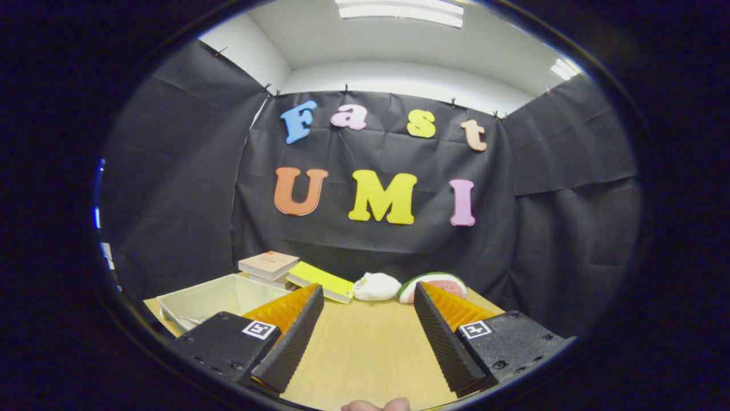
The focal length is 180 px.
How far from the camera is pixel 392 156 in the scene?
103.4 cm

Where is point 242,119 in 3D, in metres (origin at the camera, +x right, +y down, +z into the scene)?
(-0.905, -0.738, 0.898)

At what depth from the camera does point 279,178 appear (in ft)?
3.334

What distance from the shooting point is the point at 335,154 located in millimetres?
1047

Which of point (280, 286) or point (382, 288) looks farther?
point (382, 288)

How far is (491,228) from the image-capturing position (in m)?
0.975

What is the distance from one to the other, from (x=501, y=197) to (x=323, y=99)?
4.826 ft

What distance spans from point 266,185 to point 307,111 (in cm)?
66.5

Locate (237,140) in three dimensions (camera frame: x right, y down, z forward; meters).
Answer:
(-0.900, -0.537, 0.911)

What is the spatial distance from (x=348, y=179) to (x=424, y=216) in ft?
1.610

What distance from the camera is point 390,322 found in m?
0.473

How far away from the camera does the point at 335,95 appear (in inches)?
42.90

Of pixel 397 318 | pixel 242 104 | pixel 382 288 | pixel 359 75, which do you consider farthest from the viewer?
pixel 359 75

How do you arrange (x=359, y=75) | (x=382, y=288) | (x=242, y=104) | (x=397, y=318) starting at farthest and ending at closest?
(x=359, y=75) > (x=242, y=104) > (x=382, y=288) > (x=397, y=318)

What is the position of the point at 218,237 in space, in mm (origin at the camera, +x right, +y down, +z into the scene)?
(-917, 194, 812)

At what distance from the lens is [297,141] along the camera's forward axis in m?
1.058

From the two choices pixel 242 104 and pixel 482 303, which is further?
pixel 242 104

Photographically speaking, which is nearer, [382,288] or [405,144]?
[382,288]

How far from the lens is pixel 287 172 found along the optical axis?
1024 millimetres

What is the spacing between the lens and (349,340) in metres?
0.357

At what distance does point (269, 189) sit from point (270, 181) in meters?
0.064

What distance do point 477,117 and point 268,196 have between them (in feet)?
5.259

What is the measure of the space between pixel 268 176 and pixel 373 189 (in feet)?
2.197
